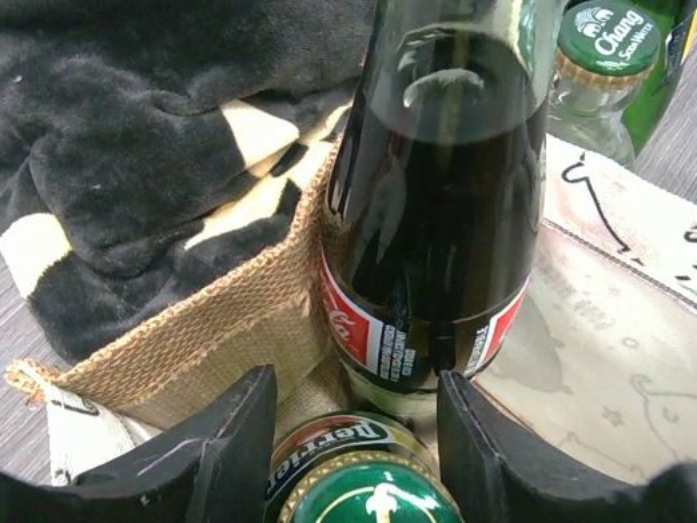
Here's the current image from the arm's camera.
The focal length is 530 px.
required lateral move for the Coca-Cola bottle at (435,190): Right
